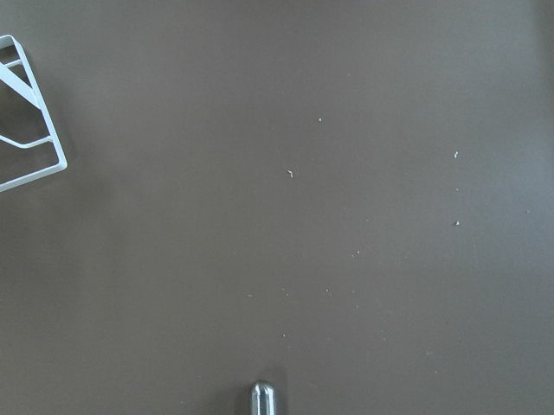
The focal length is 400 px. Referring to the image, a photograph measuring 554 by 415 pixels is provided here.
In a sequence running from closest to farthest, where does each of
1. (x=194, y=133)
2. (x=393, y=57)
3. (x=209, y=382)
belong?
(x=209, y=382) < (x=194, y=133) < (x=393, y=57)

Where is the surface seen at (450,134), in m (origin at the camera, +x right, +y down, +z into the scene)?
(0.182, -0.080, 0.425)

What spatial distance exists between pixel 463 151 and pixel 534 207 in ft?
0.317

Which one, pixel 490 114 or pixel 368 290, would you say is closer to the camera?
pixel 368 290

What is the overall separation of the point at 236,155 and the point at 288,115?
0.220 feet

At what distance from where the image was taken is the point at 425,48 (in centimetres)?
43.2

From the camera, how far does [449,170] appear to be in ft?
1.377

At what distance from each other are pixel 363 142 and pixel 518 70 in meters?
0.199

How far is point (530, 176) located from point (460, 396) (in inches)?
9.44

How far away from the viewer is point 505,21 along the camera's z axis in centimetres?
44.8

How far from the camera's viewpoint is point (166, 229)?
38.0 cm

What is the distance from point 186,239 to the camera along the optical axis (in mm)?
381

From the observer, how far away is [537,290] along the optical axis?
416mm

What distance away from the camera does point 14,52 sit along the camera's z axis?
38.0 cm

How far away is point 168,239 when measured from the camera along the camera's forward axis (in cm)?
37.9

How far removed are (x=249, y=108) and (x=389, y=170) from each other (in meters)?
0.156

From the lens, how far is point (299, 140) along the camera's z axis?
405mm

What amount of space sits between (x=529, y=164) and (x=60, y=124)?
18.87 inches

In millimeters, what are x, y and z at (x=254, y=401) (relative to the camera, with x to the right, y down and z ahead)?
(-22, 177, 370)

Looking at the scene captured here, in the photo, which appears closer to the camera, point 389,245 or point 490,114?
point 389,245

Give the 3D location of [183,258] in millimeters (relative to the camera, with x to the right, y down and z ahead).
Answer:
(-89, 45, 378)

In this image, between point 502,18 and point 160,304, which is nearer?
point 160,304

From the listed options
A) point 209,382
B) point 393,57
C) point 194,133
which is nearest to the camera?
point 209,382
